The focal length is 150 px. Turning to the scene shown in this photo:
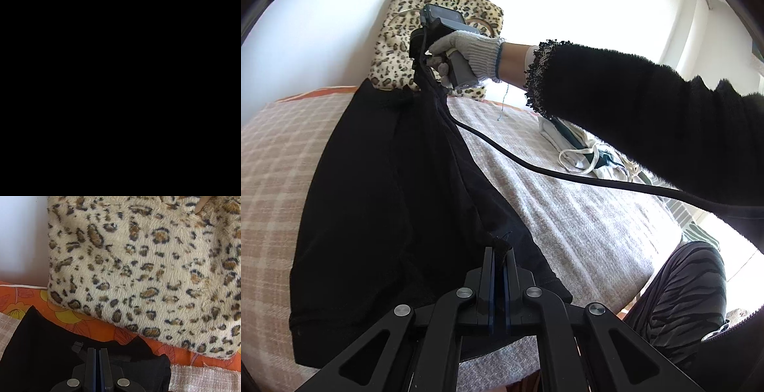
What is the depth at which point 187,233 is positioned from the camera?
0.17m

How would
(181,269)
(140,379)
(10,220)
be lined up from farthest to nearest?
1. (10,220)
2. (181,269)
3. (140,379)

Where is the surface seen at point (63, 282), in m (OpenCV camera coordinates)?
(-0.088, -0.019, 0.231)

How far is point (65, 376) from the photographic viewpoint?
16.3 centimetres

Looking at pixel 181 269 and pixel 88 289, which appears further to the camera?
pixel 88 289

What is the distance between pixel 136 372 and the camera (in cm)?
15.9

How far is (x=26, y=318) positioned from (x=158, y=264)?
202mm

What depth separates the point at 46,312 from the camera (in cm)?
25.0

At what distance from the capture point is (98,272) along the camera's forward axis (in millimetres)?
216

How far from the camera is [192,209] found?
0.15 meters

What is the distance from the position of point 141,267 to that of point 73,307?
0.13m

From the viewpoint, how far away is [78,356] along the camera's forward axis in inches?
7.41

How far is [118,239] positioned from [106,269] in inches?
1.80

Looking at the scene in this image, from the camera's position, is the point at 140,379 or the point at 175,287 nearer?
the point at 140,379

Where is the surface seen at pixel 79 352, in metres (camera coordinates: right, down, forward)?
(-0.055, 0.081, 0.198)

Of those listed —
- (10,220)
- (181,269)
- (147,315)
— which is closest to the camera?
(181,269)

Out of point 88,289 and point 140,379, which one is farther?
point 88,289

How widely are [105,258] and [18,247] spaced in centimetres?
28.7

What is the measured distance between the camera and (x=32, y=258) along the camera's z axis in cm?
34.7

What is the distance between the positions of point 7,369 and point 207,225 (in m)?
0.32

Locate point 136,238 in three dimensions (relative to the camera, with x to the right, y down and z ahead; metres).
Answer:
(0.021, -0.069, 0.184)

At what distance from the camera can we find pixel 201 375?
0.616 feet

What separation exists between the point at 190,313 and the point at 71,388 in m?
0.19
